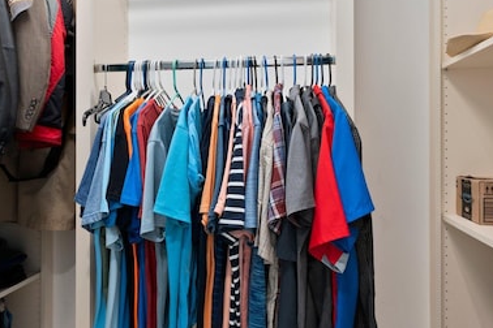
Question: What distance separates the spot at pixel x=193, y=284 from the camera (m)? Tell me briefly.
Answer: Close to 1.22 meters.

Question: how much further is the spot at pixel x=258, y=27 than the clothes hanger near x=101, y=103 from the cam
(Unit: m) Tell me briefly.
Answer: Close to 0.23 meters.

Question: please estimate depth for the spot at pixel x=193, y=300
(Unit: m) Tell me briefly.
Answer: Around 1.21 meters.

